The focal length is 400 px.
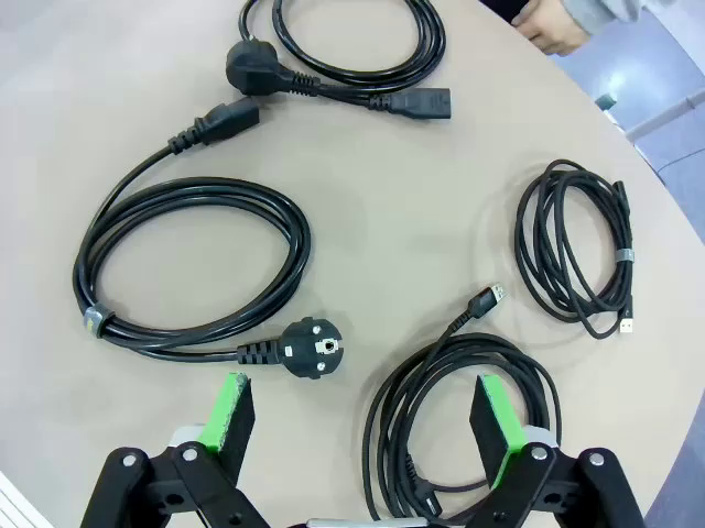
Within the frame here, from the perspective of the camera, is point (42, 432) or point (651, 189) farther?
point (651, 189)

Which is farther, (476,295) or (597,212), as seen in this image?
(597,212)

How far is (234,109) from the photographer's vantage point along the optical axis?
23.5 centimetres

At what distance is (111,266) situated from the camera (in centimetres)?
23.3

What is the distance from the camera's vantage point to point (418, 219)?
271 millimetres

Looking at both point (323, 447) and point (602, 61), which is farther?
point (602, 61)

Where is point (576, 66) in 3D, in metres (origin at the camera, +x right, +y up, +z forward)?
(1.016, 0.938, 1.441)

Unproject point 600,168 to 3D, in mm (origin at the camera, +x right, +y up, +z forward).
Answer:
(228, 96, 309)

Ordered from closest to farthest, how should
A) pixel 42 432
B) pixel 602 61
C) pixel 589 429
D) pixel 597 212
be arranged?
1. pixel 42 432
2. pixel 589 429
3. pixel 597 212
4. pixel 602 61

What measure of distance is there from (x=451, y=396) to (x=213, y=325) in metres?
0.165

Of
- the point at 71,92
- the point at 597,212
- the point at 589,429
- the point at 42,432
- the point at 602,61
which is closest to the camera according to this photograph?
the point at 42,432

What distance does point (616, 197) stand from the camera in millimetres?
295

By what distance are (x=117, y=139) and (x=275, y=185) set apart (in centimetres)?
12.6

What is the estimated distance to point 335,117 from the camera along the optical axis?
0.270 meters

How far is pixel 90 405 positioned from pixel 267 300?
0.481 feet

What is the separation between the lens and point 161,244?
0.240 meters

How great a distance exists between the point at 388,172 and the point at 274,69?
0.346 feet

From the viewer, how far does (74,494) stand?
20.6 cm

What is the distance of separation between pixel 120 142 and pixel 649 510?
2.021ft

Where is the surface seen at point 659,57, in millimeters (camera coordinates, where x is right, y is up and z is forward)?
(1816, 1278, 1598)

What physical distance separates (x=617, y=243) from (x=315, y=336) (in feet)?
0.901

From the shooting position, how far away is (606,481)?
7.4cm

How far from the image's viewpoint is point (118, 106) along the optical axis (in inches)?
9.60
